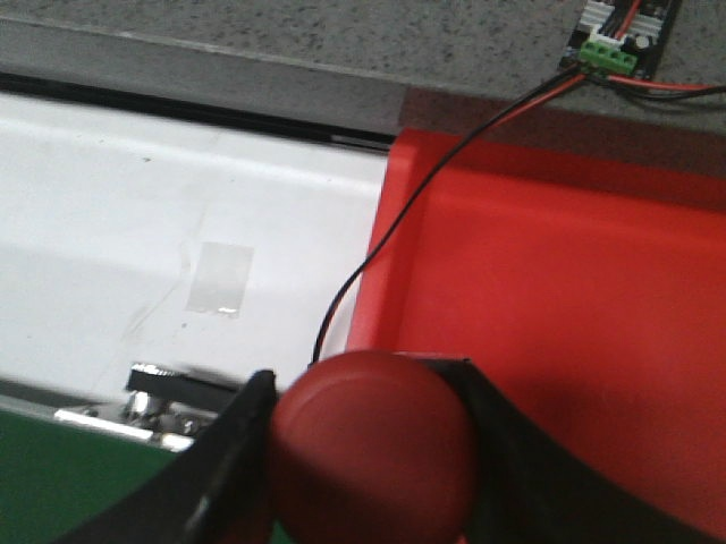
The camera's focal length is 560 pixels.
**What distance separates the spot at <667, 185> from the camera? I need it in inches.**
It's roughly 10.9 in from the lens.

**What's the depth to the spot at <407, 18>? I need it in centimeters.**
Its depth is about 23.7 cm.

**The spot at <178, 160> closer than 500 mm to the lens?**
yes

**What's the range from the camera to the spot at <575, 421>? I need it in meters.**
I'd estimate 0.275 m.

